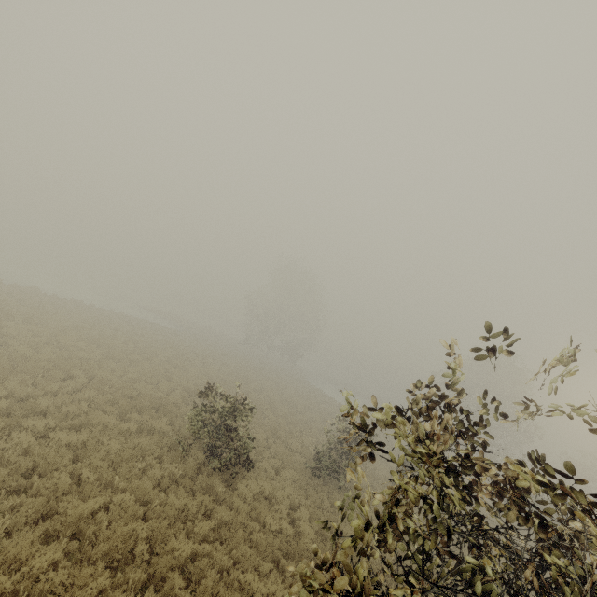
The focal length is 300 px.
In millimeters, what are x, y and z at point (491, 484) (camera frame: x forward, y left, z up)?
(3547, -2289, -2211)

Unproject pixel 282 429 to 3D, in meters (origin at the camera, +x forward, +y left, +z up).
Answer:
(18.78, 1.03, -8.25)

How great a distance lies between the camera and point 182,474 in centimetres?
1022

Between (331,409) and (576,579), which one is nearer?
(576,579)

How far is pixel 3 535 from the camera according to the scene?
5.75 m

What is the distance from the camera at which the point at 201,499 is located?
883 centimetres

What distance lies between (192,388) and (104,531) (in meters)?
13.1

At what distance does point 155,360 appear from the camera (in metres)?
21.1

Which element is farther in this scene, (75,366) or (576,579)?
(75,366)

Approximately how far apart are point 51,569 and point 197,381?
15.9m

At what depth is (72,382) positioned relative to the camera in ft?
41.5

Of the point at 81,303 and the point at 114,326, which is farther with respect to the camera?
the point at 81,303

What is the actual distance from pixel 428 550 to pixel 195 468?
10.0 metres

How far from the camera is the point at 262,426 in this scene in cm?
1803

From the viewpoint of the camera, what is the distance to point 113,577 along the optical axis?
617cm

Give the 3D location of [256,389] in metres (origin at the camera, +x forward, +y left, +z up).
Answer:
(26.61, 3.78, -8.11)

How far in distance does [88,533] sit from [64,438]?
3454 mm

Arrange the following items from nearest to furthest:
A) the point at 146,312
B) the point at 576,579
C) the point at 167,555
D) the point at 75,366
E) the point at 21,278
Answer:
the point at 576,579, the point at 167,555, the point at 75,366, the point at 21,278, the point at 146,312

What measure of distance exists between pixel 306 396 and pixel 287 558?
26306 millimetres

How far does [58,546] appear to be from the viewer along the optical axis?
6070mm

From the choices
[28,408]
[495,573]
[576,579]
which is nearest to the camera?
[576,579]

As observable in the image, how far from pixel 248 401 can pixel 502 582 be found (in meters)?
10.3

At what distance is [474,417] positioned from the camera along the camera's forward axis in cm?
3447
